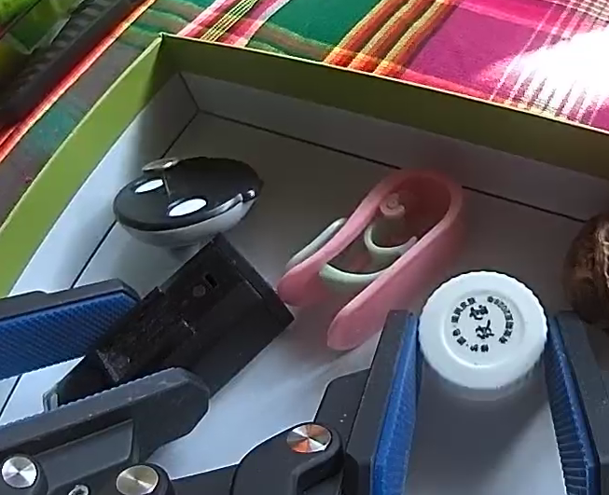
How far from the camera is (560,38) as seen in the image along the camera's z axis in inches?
6.80

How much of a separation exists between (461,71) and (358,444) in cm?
13.3

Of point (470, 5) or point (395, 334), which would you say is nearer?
point (395, 334)

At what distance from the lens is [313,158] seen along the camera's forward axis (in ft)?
0.563

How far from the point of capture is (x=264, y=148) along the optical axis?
0.180m

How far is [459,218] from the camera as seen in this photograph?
0.424ft

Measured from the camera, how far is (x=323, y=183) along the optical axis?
166mm

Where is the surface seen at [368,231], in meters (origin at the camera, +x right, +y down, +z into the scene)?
(0.015, -0.004, 0.137)

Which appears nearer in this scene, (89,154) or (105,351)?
(105,351)

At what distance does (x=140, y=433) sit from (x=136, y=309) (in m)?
0.031

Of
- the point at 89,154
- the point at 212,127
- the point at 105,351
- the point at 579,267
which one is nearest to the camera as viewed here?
the point at 579,267

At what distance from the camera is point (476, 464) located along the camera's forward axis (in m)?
0.117

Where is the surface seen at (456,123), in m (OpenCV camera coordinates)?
(0.036, -0.030, 0.132)

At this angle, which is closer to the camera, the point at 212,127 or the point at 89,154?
the point at 89,154

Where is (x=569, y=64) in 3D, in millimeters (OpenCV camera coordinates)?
(85, -60, 166)

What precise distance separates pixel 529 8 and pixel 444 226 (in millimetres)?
111

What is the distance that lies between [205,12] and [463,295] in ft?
0.590

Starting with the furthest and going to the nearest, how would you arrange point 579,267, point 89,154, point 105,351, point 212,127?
point 212,127, point 89,154, point 105,351, point 579,267

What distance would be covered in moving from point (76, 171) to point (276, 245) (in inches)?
2.55

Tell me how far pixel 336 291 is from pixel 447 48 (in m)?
0.100

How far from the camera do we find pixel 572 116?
0.153m

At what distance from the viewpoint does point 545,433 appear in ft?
0.376

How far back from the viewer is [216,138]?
0.618 feet
